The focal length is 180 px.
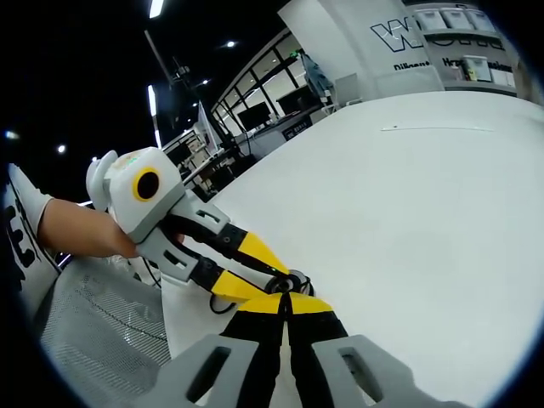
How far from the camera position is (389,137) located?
0.309 m

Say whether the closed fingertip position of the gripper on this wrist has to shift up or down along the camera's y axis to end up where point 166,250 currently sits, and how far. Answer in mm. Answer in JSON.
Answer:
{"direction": "up", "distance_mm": 27}

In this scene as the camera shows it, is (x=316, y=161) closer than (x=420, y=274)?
No

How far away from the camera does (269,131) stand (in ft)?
6.575

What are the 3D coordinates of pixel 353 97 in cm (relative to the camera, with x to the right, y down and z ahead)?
(87.9, -135.6, 175.5)

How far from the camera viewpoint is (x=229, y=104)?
4225mm

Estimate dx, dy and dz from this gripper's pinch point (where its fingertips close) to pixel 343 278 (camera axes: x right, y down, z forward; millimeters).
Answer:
(49, -3, 12)

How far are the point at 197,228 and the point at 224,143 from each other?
2.239 feet

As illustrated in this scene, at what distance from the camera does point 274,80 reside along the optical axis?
3030mm

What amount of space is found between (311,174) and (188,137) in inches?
192.79

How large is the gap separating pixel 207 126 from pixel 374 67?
194.5 centimetres

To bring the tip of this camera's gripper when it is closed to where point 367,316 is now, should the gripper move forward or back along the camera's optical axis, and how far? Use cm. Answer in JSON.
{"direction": "back", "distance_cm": 2.6}

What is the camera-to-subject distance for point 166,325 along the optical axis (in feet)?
0.588

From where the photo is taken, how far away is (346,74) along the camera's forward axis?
5.287 ft

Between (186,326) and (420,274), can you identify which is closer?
(420,274)

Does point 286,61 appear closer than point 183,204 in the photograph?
No

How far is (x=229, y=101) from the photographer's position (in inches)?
164.10

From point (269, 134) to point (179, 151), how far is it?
193.2 cm

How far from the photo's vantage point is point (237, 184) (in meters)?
0.564

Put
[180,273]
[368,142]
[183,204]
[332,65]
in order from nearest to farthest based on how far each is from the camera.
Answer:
1. [180,273]
2. [183,204]
3. [368,142]
4. [332,65]

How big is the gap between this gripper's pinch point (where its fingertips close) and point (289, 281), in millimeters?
14

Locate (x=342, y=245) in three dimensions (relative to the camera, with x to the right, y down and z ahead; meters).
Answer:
(0.060, 0.036, 0.168)

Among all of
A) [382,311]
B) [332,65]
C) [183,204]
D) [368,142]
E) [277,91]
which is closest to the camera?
[382,311]

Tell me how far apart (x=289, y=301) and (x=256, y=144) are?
2455 millimetres

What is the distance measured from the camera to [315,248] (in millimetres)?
183

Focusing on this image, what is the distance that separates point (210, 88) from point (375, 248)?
4731 millimetres

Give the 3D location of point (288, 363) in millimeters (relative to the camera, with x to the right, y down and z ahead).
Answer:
(6, 113, 95)
